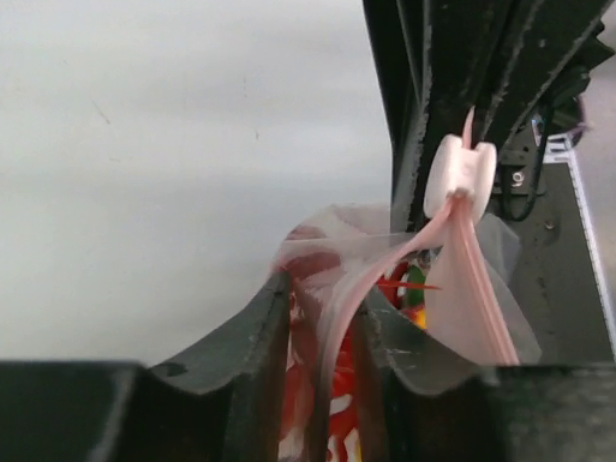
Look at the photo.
- white slider position in the image: <460, 175>
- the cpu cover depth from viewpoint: No cpu cover in view
- distance between the spot at pixel <30, 331> and the spot at pixel <191, 243>: 5.5 inches
- extra camera distance the spot at pixel <208, 178> compared to the spot at pixel <492, 100>: 13.3 inches
